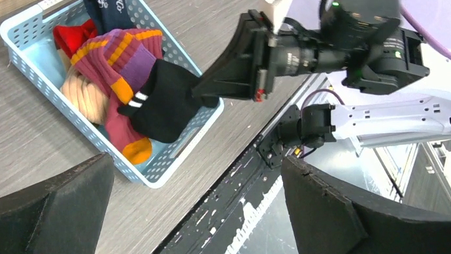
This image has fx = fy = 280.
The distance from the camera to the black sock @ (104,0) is 40 centimetres.
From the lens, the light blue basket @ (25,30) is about 38 centimetres away.
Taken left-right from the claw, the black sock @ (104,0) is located 14 centimetres left.
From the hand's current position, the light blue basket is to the left.
